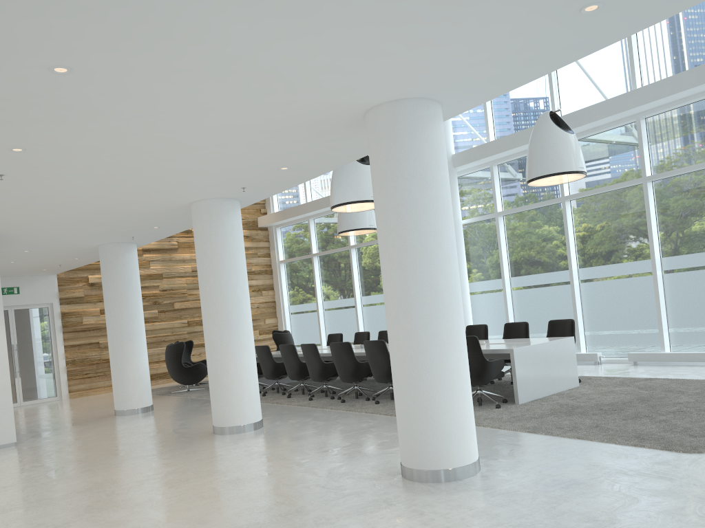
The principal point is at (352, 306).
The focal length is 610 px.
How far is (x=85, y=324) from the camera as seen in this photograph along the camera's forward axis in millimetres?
15371

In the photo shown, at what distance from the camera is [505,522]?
12.7 ft

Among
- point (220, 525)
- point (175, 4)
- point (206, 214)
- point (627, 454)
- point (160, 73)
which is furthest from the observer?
point (206, 214)

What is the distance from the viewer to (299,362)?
10758mm

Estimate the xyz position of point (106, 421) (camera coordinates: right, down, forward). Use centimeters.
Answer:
(-421, 197, 1045)

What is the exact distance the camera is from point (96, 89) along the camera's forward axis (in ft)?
13.5

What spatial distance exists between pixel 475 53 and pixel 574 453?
3.42 meters

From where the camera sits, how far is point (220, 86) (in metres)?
4.26

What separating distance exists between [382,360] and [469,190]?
19.8 feet

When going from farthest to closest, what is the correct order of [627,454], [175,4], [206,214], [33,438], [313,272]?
1. [313,272]
2. [33,438]
3. [206,214]
4. [627,454]
5. [175,4]

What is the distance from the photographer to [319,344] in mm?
17893

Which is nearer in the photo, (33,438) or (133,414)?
(33,438)

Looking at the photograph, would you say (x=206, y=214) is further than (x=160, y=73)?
Yes

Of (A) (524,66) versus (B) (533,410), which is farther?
(B) (533,410)

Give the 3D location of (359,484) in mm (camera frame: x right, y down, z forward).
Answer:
(60, 1483, 5076)

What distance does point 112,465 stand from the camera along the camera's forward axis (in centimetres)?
684

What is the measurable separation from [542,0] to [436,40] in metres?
0.68

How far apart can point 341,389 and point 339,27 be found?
7526mm

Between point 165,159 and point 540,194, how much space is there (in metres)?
8.44

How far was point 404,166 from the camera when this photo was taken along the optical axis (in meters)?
4.91

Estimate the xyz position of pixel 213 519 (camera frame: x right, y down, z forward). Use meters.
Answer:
(-1.04, 1.59, 4.56)

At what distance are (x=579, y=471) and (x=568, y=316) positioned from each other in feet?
25.0
